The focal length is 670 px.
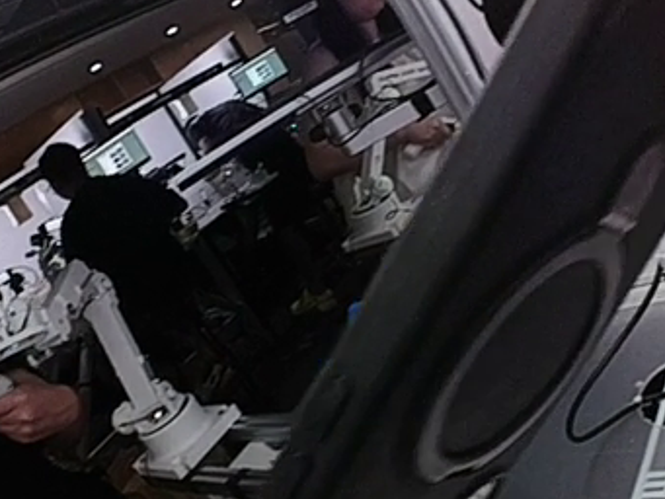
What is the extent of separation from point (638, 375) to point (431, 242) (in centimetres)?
60.7

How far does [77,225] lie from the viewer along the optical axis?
2.645 metres

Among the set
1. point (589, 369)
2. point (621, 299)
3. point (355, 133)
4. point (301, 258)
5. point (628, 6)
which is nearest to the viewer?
point (628, 6)

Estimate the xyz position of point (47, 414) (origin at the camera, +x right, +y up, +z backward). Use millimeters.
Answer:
(-388, -222, -832)

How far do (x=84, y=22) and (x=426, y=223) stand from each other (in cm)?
492.9

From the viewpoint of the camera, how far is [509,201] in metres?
0.083

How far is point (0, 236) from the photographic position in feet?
9.987

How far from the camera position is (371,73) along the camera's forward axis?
839 millimetres

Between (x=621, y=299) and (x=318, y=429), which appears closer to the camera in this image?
(x=318, y=429)

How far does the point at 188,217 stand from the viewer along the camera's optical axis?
3.687m

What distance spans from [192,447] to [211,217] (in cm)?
288.0

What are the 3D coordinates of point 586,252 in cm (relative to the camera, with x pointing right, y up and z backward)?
(4.1, 0.0, -10.4)

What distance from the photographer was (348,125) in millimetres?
864

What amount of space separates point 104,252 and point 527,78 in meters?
2.841

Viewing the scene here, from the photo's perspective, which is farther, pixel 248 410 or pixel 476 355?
pixel 248 410

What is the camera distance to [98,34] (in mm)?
4399

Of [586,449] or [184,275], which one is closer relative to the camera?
[586,449]

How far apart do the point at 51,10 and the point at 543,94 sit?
195.56 inches

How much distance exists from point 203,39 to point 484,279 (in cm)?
499.5

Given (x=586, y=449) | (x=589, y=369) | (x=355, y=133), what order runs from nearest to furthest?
1. (x=586, y=449)
2. (x=589, y=369)
3. (x=355, y=133)

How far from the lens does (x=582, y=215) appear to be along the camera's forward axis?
0.096 meters

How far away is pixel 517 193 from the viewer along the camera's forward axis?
8.3 cm

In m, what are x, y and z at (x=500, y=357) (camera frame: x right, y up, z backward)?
(0.027, -0.017, -0.103)
